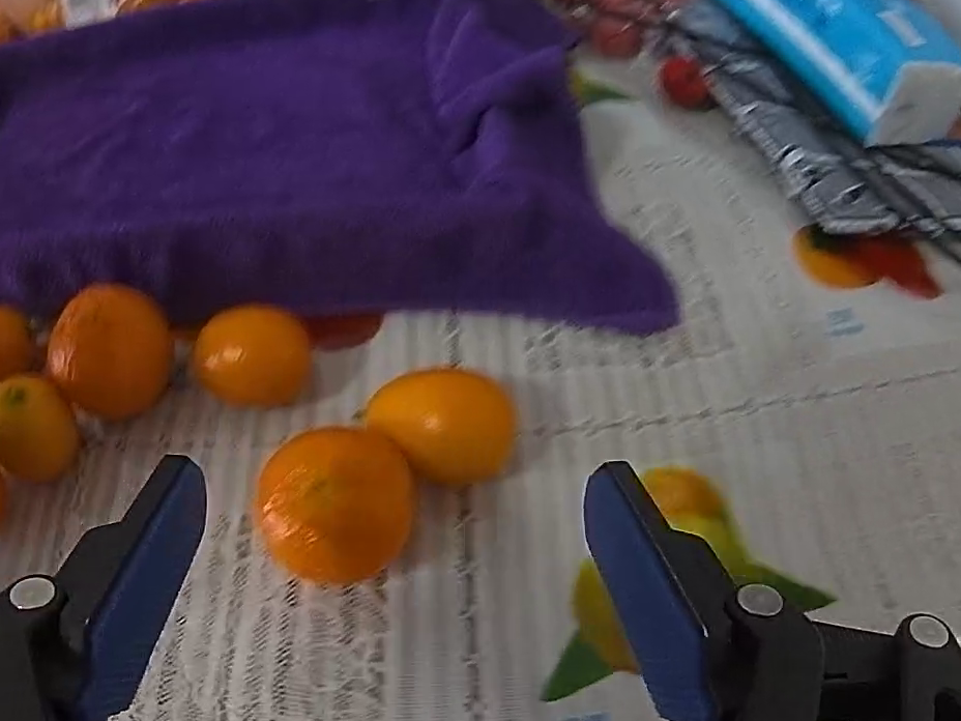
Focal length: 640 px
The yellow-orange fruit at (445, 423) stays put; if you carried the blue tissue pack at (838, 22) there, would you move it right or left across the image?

left

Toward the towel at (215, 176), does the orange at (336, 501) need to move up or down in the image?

up

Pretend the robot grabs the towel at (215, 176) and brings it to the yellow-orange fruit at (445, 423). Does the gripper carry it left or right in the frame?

right

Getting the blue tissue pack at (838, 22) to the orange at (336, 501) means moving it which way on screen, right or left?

left

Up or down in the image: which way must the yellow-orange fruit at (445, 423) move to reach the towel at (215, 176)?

up

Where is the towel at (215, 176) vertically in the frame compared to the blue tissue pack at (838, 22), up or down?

down

